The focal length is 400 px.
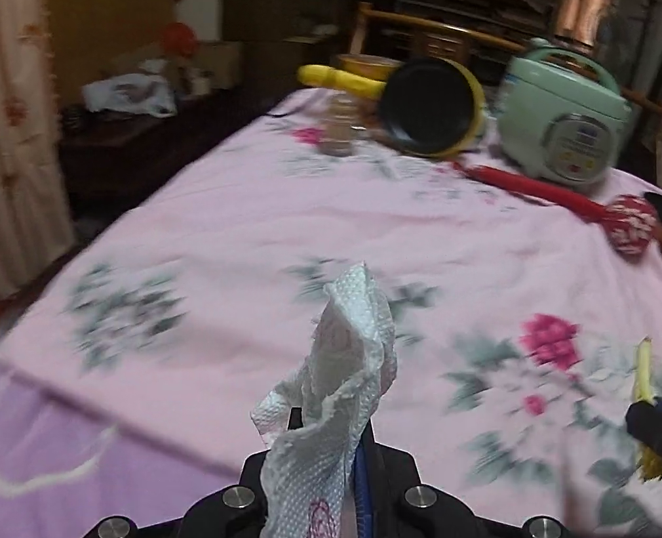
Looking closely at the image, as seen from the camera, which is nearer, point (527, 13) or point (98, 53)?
point (98, 53)

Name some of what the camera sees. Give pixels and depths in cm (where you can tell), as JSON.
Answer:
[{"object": "crumpled paper towel", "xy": [330, 396]}, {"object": "pink floral tablecloth", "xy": [212, 226], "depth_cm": 35.0}]

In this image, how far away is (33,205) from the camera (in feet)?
4.713

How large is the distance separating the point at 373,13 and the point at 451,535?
1380 millimetres

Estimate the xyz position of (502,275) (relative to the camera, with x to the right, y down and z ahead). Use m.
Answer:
(0.160, 0.003, 0.354)

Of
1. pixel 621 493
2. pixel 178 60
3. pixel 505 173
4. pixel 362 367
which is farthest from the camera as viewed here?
pixel 178 60

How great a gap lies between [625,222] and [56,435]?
605 millimetres

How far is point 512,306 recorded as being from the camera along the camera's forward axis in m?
0.320

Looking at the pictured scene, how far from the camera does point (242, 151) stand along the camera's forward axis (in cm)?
49.8

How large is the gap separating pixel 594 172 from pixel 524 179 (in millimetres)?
141

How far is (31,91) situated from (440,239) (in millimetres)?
1736

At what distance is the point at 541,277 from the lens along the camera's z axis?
1.174 feet

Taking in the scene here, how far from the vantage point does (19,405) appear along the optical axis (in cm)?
19.7

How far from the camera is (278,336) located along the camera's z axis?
0.264m

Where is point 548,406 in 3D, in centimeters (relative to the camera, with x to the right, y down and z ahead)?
(15.5, 9.3, 24.4)

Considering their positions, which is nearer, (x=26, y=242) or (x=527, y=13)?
(x=26, y=242)

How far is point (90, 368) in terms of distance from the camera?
22.3cm

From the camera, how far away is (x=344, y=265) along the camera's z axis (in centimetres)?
32.9
